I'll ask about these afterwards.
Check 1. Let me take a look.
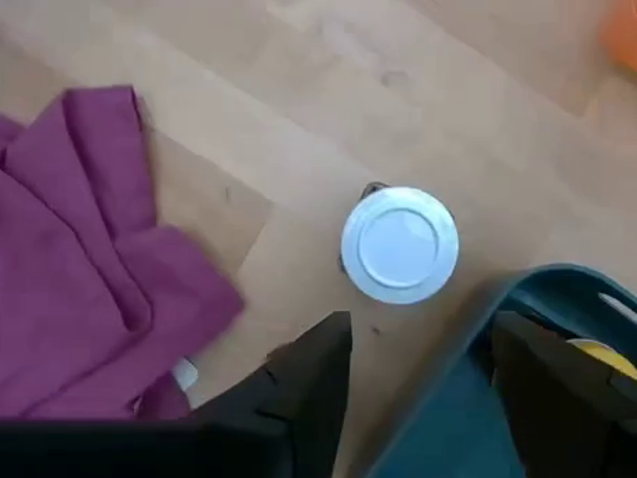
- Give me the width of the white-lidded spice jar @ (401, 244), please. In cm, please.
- Just about 4.5 cm.
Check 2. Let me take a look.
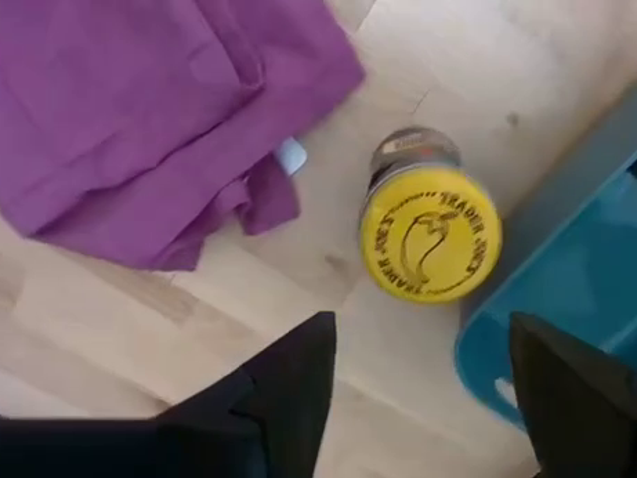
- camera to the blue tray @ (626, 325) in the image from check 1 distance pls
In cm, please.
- Maybe 25.8 cm.
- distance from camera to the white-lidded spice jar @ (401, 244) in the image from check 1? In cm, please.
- About 16.8 cm.
